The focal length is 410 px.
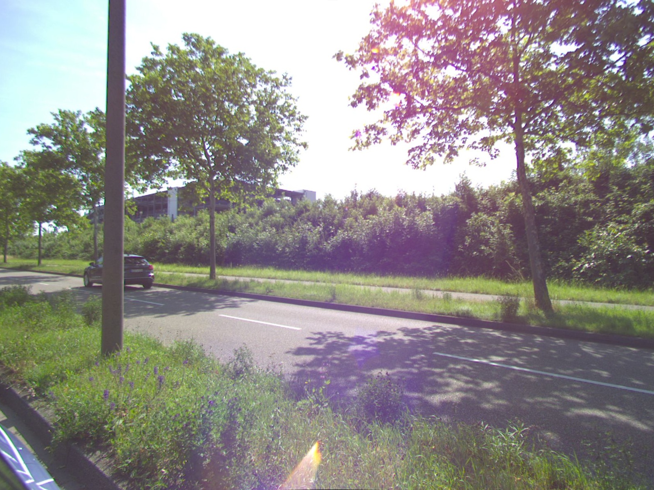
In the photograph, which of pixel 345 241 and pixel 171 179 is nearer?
pixel 171 179

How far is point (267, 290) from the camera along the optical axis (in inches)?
568

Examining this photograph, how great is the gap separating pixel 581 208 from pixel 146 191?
22765 millimetres

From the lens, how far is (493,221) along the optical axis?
23.4m

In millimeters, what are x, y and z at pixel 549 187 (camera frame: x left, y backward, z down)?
(-13787, -24930, -3482)

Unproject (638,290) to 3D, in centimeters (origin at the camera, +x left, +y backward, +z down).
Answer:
(-1208, -1557, 172)

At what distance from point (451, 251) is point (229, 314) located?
16.7 meters

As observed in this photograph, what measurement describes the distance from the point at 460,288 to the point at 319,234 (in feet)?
47.8

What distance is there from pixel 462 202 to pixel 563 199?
6640 mm

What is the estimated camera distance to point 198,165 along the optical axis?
2058 centimetres

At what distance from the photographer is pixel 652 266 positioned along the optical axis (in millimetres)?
16828

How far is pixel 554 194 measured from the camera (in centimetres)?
2238

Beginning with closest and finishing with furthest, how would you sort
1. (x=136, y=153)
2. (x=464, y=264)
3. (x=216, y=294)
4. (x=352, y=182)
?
(x=216, y=294)
(x=136, y=153)
(x=464, y=264)
(x=352, y=182)

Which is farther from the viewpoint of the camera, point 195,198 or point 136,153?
point 195,198

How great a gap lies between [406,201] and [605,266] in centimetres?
1371

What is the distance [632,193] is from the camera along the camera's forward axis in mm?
20930

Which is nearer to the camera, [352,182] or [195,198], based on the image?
[195,198]

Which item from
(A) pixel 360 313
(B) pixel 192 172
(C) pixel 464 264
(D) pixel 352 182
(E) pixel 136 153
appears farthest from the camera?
(D) pixel 352 182

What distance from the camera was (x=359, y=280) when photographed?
803 inches

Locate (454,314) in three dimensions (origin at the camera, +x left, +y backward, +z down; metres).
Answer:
(-2.99, -9.53, 1.59)

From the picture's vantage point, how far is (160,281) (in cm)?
1690

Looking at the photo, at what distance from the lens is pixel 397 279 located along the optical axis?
20.7m

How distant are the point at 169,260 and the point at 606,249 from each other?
3915cm
